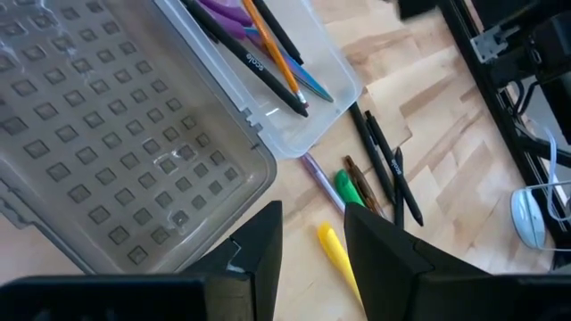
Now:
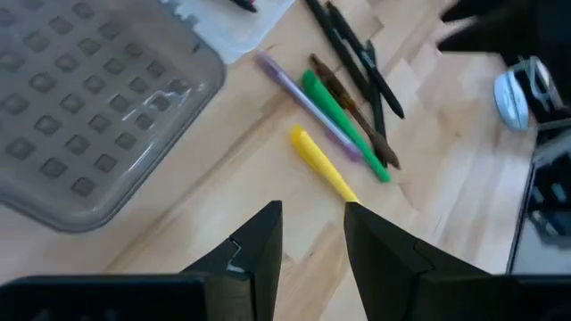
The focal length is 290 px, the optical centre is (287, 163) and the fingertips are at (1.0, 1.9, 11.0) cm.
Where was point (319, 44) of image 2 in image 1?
[355, 147]
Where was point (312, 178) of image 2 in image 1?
[330, 272]
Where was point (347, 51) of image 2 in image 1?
[378, 155]
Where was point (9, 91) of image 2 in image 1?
[104, 165]
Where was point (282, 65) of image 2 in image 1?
[320, 164]
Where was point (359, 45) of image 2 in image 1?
[389, 151]
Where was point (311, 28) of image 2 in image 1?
[351, 134]
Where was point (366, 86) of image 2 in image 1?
[391, 189]
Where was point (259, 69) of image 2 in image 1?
[300, 165]
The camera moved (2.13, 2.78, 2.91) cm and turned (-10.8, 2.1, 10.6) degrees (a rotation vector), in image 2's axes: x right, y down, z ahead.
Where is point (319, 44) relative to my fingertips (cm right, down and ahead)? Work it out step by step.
In image 1: (355, 147)
Lens distortion: small
Without the rotation = (355, 147) rotated by (10.8, -2.1, -10.6) degrees = (337, 80)
Shift in y = 80 - 44 = 36 px
Pixels from centre = 80 - 163 = -83 px
Depth = (focal length * move down - pixels from centre * move ahead) / shift = (290 * 2.78 - (-83) * 2.91) / 36 = (806.2 - (-241.53)) / 36 = 1047.73 / 36 = 29.1 cm
Right of the camera = (x - centre x) * depth / focal length = (319 - 287) * 29.1 / 290 = 3.2 cm
Down from the camera = (y - centre y) * depth / focal length = (44 - 163) * 29.1 / 290 = -11.9 cm
Offset = (right, down, depth) - fingertips = (3.2, -11.9, 29.1) - (1.0, 1.9, 11.0) = (2.2, -13.8, 18.1) cm
Between the fingers? no
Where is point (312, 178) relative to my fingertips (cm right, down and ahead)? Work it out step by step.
In image 1: (330, 272)
Lens distortion: small
Without the rotation = (330, 272) rotated by (10.8, -2.1, -10.6) degrees = (331, 205)
Shift in y = 205 - 178 = 27 px
Pixels from centre = 205 - 163 = 42 px
Depth = (focal length * move down - pixels from centre * move ahead) / shift = (290 * 2.78 - 42 * 2.91) / 27 = (806.2 - 122.22) / 27 = 683.98 / 27 = 25.3 cm
Right of the camera = (x - centre x) * depth / focal length = (312 - 287) * 25.3 / 290 = 2.2 cm
Down from the camera = (y - centre y) * depth / focal length = (178 - 163) * 25.3 / 290 = 1.3 cm
Offset = (right, down, depth) - fingertips = (2.2, 1.3, 25.3) - (1.0, 1.9, 11.0) = (1.2, -0.6, 14.3) cm
Between the fingers? no
